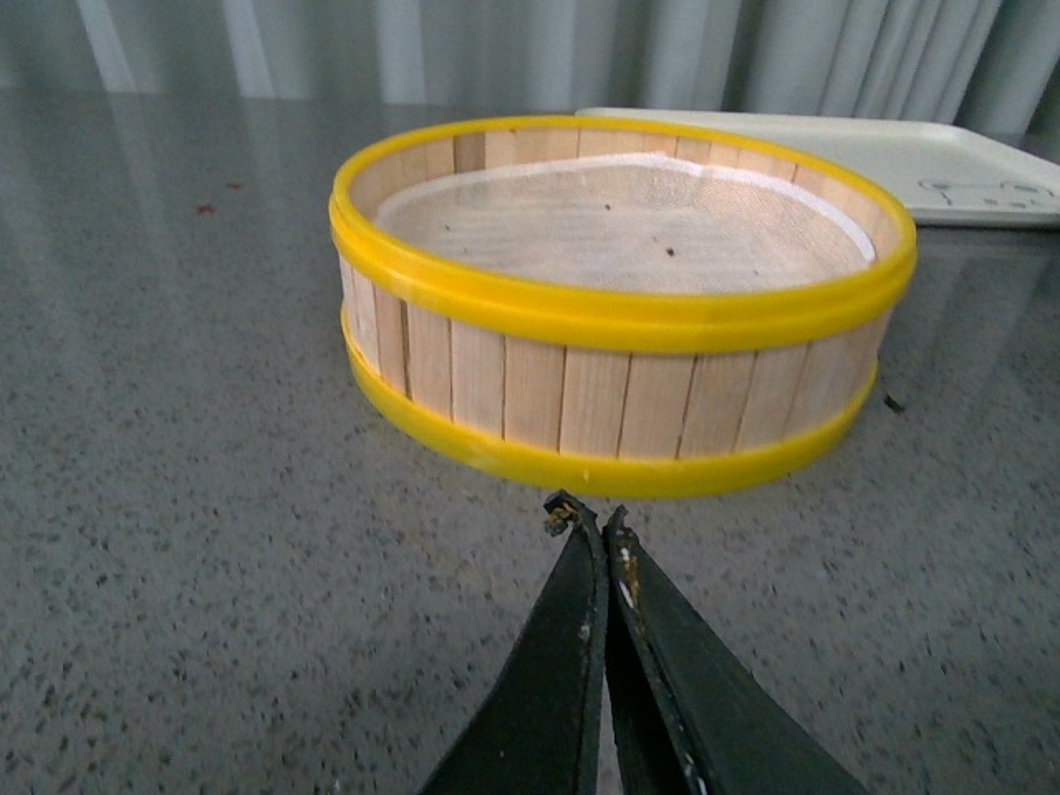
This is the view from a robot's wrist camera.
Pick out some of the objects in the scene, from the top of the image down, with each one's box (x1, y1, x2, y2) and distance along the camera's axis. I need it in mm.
1. white plastic tray: [578, 108, 1060, 227], 644 mm
2. round wooden yellow-rimmed tray: [330, 116, 916, 497], 183 mm

